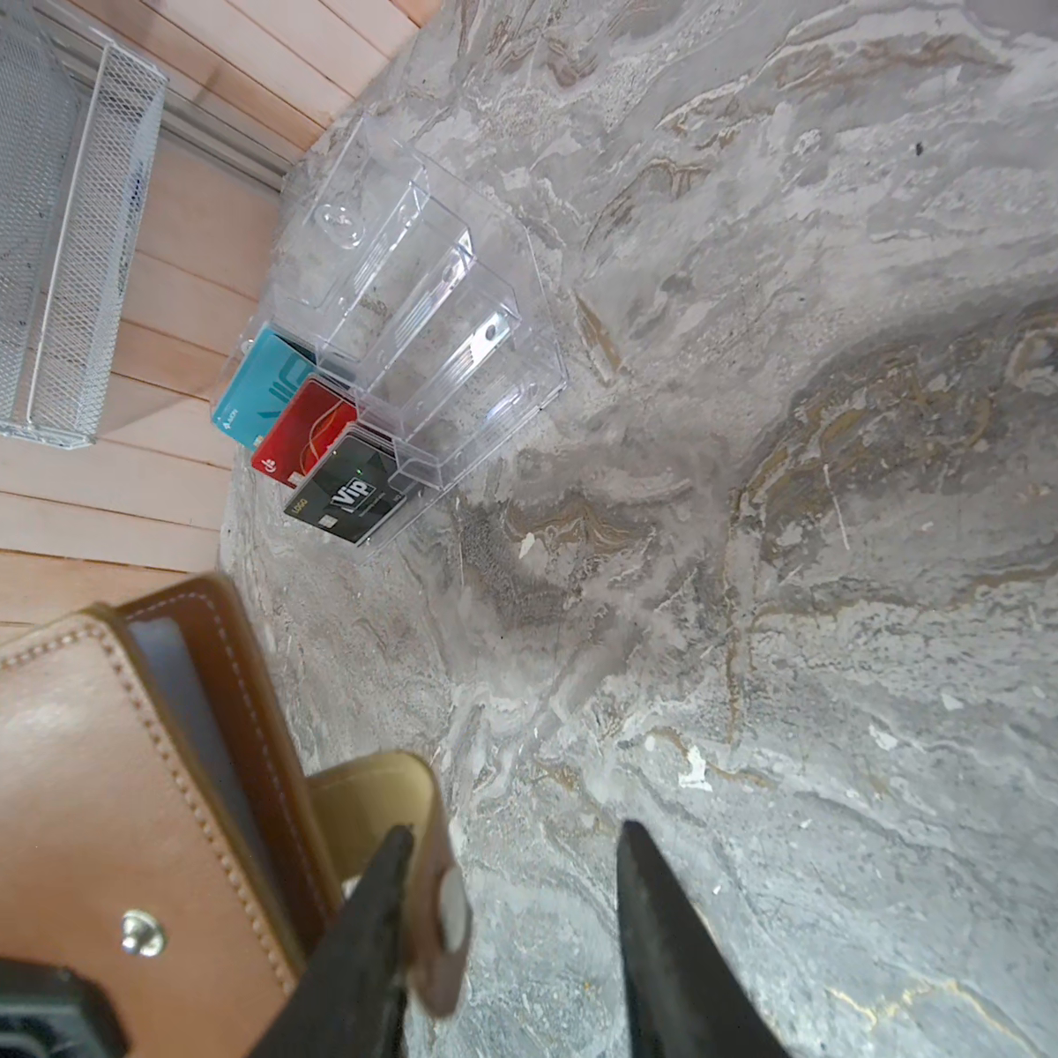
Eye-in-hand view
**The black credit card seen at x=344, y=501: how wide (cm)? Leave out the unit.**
5.2

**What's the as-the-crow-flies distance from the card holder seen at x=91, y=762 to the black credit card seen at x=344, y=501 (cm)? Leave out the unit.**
27.3

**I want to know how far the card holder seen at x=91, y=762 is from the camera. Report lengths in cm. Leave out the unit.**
9.5

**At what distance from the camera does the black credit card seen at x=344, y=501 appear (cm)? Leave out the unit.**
36.2

